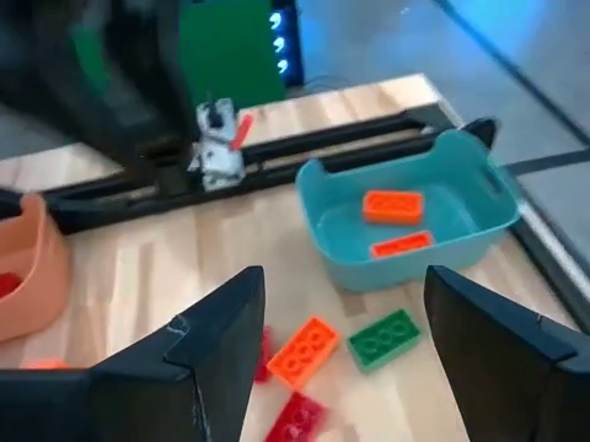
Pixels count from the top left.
The width of the green block at x=382, y=337 is 1.4 inches.
The longest measurement of the green block at x=382, y=337 is around 2.6 inches.
The distance of the teal bin at x=408, y=233 from the orange block at x=302, y=348 is about 7.1 inches.
